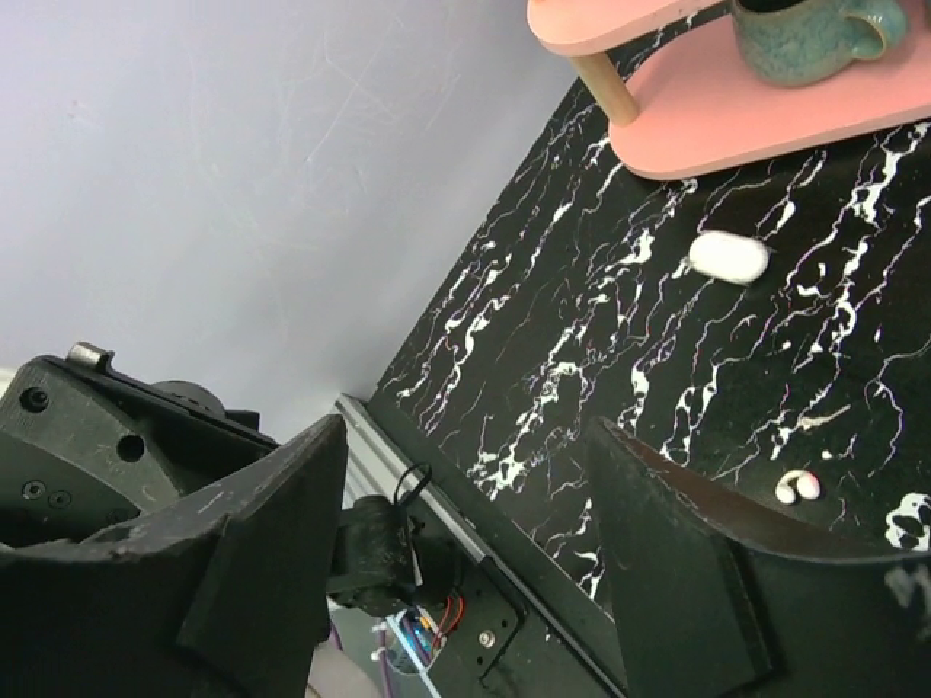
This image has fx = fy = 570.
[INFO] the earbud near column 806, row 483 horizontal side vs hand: Right
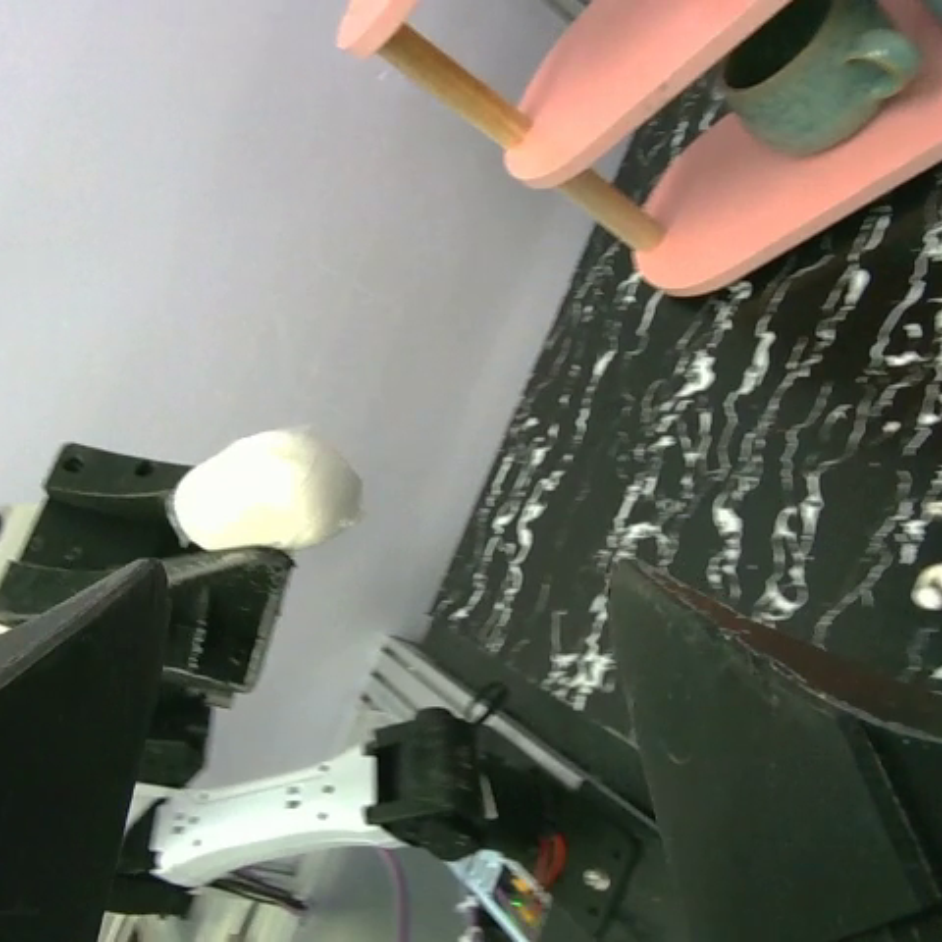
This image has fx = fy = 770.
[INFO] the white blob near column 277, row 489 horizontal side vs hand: Left
